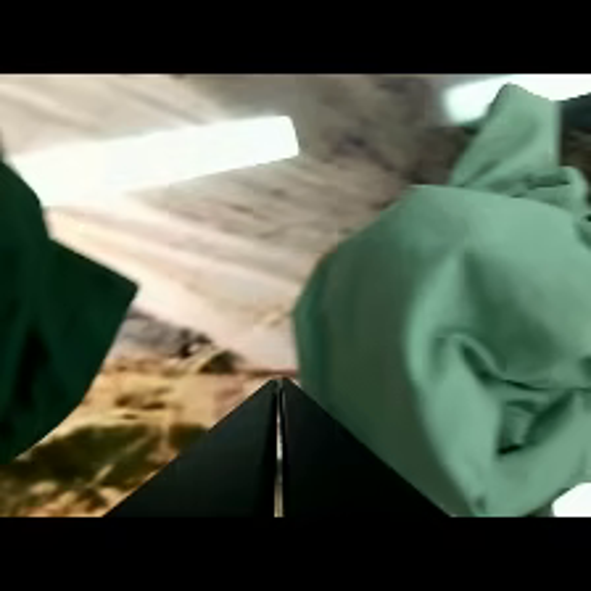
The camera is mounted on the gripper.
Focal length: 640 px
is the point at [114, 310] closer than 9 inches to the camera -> no
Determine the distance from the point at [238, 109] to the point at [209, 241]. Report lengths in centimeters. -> 7.7 centimeters
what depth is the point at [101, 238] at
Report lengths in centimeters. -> 32.0 centimeters
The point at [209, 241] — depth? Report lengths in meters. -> 0.347 meters
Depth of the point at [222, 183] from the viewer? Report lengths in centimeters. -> 35.2 centimeters
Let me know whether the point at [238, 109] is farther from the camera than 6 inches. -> yes
